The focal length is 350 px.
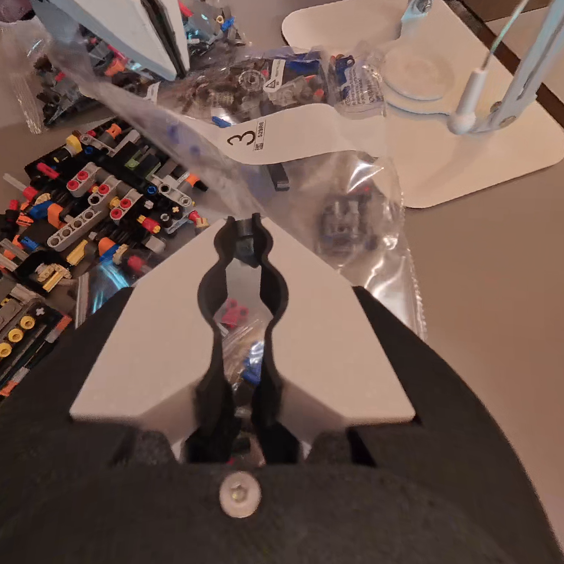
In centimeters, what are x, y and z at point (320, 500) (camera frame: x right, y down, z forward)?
(0.5, 3.0, 5.3)

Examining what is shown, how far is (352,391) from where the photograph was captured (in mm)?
72

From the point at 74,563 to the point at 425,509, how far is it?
0.152 feet

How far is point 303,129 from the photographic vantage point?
21.3 cm

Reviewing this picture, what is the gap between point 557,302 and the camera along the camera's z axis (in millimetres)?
250

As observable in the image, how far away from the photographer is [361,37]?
0.309 meters

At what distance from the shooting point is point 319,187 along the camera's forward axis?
0.724ft

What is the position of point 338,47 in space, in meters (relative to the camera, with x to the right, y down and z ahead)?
(0.047, -0.207, 0.297)

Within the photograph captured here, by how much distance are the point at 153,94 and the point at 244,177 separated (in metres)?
0.104

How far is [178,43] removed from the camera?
12.2cm

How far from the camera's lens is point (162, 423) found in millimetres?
65

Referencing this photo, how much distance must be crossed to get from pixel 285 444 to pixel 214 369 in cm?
14.0

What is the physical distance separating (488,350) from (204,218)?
0.630 ft

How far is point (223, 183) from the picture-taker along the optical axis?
0.719 feet

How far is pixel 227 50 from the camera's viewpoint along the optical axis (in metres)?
0.275

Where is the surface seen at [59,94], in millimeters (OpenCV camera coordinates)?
(-167, -141, 231)
